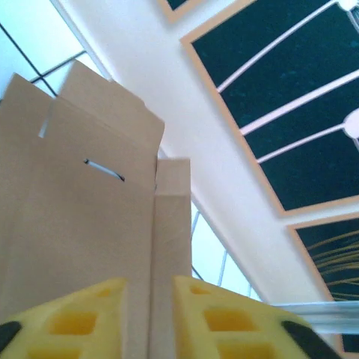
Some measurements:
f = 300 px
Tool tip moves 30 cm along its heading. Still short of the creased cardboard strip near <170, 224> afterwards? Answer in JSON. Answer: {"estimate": false}
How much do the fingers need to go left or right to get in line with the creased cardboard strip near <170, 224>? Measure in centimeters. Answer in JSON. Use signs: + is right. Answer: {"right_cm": 3.0}
